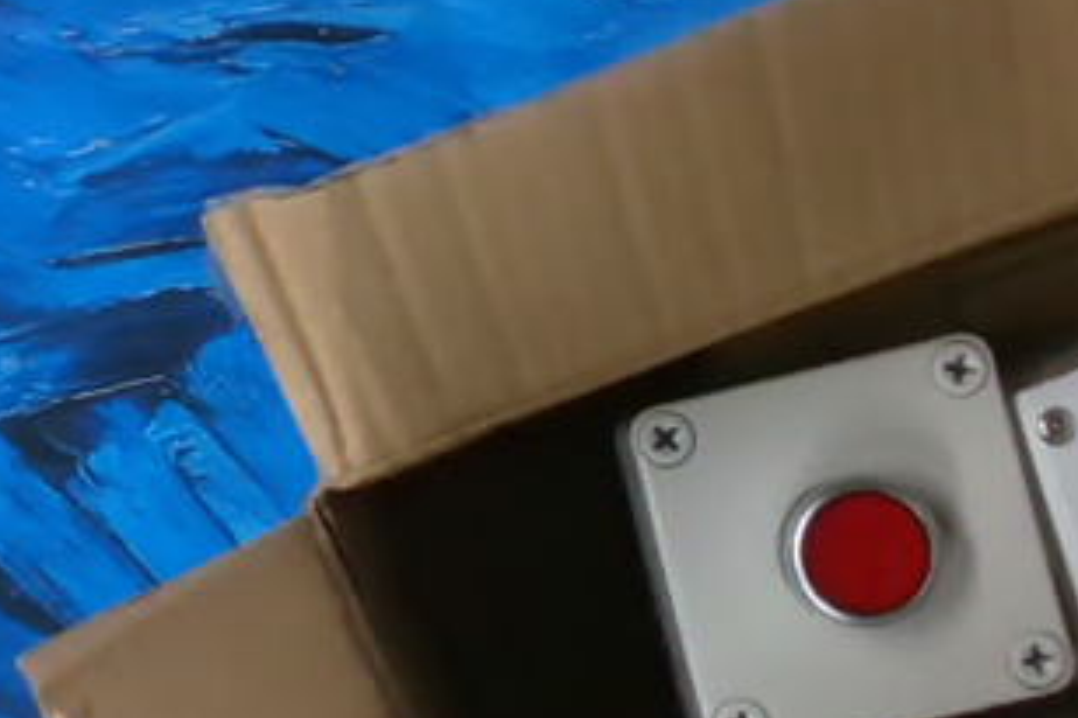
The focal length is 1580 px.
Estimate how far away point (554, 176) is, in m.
0.248
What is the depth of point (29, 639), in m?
0.422
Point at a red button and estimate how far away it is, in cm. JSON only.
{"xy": [869, 541], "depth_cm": 30.7}
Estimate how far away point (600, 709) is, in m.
0.399
